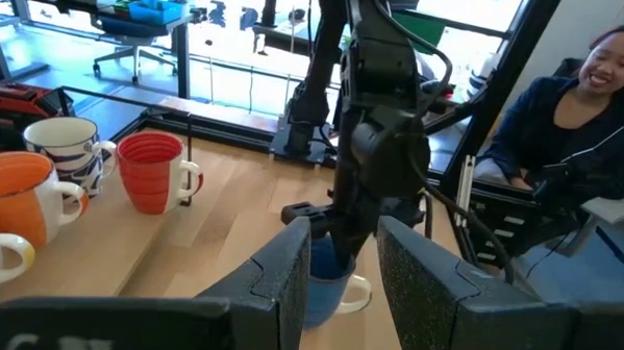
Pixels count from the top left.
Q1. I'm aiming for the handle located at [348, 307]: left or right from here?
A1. Hmm, right.

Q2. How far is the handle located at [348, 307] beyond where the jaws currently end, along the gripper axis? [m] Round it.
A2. It's 0.29 metres.

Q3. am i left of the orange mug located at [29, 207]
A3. Nope.

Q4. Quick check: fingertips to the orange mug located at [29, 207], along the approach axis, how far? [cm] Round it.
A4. Approximately 24 centimetres.

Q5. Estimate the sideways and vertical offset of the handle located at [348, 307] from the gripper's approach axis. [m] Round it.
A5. You'd move 0.04 metres right and 0.30 metres down.

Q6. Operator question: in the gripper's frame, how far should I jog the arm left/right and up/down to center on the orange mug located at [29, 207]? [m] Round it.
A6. Go 0.33 metres left and 0.11 metres down.

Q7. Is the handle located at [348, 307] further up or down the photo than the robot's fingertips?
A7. The handle located at [348, 307] is further down in the photo.

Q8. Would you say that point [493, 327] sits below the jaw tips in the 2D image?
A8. Yep.

